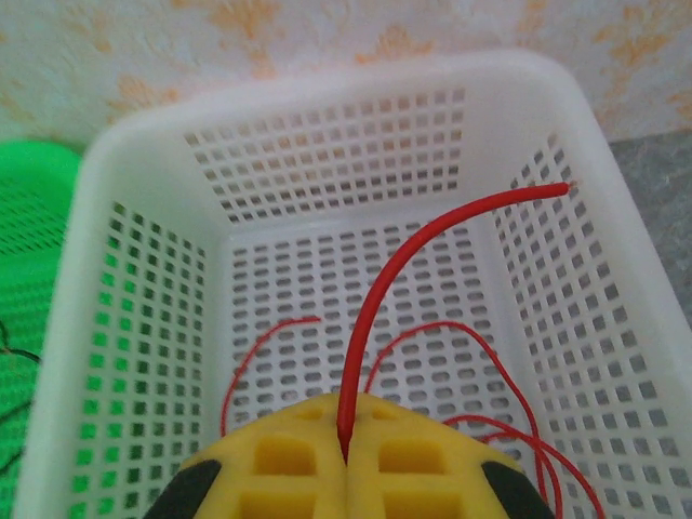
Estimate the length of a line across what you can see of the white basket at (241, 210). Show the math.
Actual span ≈ 26.8 cm
Edges: (57, 285), (669, 285)
Span in pixels = 669 - 57 = 612 px
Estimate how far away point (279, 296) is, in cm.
29.2
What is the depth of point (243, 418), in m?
0.27
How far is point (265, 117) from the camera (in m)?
0.24
